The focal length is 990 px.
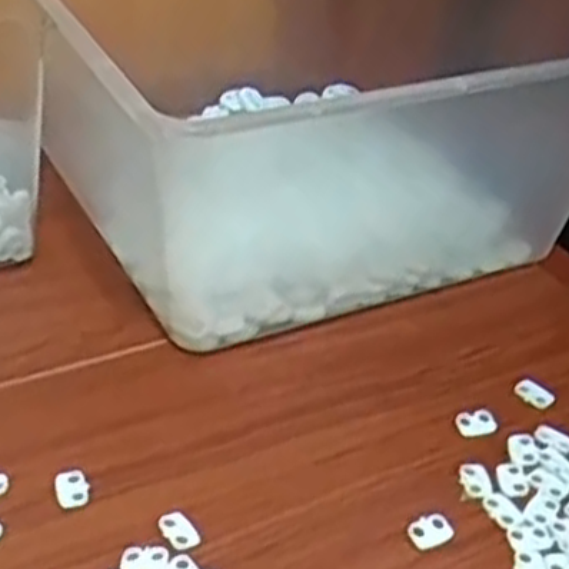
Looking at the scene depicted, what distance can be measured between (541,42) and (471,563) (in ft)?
1.111

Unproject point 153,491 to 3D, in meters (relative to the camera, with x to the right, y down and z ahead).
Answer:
(-0.056, 0.089, 0.426)

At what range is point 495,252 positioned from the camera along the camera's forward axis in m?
0.591

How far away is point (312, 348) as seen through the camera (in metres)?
0.512

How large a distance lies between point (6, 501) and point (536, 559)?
223 mm

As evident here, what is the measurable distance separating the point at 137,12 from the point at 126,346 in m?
0.277

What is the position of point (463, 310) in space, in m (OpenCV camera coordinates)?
(0.097, 0.014, 0.535)

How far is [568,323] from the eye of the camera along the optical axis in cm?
53.6

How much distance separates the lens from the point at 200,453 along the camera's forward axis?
0.448m

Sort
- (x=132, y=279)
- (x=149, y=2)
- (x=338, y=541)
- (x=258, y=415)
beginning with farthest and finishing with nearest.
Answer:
(x=149, y=2) > (x=132, y=279) > (x=258, y=415) > (x=338, y=541)

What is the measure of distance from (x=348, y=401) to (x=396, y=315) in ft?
0.224

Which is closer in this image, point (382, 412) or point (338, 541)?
point (338, 541)

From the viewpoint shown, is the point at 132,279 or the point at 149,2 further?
the point at 149,2

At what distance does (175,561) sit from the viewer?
39.6 centimetres

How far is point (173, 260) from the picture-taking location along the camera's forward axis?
0.462 metres

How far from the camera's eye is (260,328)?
19.99 inches

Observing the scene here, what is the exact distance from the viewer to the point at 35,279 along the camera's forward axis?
0.545 m

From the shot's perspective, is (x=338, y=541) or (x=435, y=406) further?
(x=435, y=406)

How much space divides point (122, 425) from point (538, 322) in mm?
230

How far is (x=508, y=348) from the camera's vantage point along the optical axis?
0.518m

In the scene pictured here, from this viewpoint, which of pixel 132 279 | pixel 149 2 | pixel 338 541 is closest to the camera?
pixel 338 541

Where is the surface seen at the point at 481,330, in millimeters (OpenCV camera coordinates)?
(104, 25, 523)

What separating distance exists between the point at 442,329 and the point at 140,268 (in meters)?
0.162
